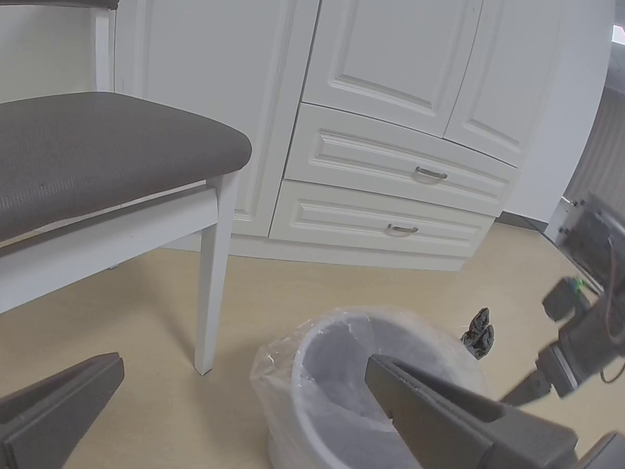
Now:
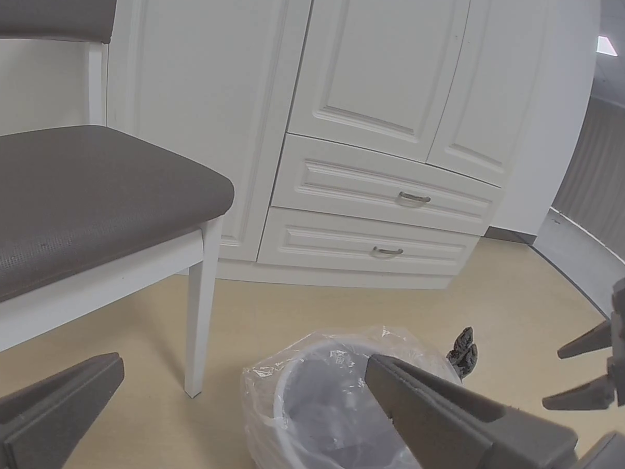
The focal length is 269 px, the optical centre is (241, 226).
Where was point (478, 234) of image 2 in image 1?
[493, 215]
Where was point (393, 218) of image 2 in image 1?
[409, 194]
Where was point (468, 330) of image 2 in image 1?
[484, 311]
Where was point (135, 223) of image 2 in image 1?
[145, 168]
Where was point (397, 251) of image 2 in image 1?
[412, 229]
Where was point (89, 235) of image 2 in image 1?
[95, 178]
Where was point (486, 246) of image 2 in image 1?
[498, 230]
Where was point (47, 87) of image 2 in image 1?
[53, 59]
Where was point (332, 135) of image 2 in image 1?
[348, 105]
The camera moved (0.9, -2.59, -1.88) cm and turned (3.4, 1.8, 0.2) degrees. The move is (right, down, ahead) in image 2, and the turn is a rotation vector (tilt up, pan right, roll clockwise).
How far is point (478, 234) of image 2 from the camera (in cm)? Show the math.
Same point in image 1: (493, 215)
Lens distortion: too large to triangulate
Depth ≈ 74.8 cm
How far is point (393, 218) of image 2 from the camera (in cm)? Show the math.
Same point in image 1: (409, 194)
Lens distortion: too large to triangulate
Depth ≈ 69.7 cm
